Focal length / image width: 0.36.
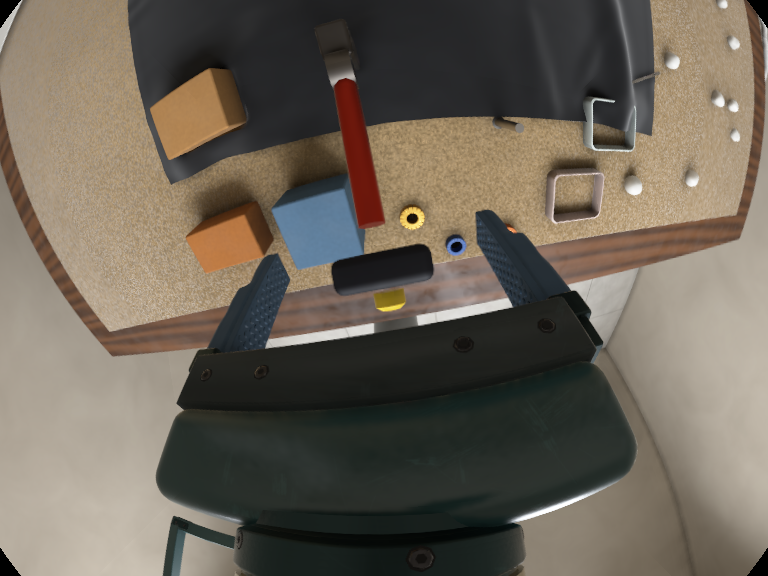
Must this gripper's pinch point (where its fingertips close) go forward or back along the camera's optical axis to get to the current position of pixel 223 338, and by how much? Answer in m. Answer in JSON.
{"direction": "back", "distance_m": 0.052}

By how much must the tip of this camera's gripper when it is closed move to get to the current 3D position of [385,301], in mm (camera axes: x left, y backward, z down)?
(-5, -19, 31)

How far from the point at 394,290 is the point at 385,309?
1.3cm

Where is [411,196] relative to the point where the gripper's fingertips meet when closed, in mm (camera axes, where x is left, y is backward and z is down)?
(-37, -168, -86)

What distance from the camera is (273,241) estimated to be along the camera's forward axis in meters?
0.349

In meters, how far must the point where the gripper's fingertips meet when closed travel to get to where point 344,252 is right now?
0.150

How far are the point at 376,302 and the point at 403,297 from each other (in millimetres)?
17

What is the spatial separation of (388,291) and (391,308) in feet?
0.035

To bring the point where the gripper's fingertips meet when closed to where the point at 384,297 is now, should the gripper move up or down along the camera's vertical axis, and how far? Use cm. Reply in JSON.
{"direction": "down", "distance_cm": 2.9}

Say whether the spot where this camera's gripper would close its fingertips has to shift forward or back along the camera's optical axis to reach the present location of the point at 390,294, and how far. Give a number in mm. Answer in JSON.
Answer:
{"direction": "forward", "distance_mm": 19}

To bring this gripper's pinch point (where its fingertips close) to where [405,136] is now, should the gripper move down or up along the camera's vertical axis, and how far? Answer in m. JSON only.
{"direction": "up", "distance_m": 0.143}

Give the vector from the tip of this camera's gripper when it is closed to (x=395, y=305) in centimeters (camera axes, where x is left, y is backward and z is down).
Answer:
(-1.1, -1.9, 3.4)

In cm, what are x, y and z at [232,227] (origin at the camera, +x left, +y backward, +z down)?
(17.5, -28.5, -7.0)

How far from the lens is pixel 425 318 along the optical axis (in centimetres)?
148.7

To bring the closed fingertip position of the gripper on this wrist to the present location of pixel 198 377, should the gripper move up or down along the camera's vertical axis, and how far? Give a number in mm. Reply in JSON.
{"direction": "down", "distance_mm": 49}

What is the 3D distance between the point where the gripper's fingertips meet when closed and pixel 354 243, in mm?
142

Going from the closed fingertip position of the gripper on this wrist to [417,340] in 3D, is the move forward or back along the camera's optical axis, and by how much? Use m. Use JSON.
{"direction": "back", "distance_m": 0.087}

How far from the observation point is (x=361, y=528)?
0.030m

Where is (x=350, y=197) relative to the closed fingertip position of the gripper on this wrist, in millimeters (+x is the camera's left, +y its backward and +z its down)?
(30, -127, -71)

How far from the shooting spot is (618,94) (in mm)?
199
